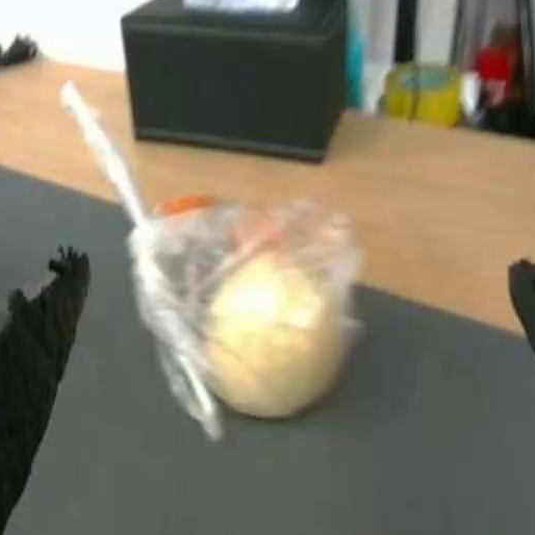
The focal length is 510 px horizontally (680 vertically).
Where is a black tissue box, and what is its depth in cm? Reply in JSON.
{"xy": [251, 80], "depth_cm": 47.4}
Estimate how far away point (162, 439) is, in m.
0.27
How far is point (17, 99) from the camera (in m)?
0.64
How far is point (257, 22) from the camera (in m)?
0.48
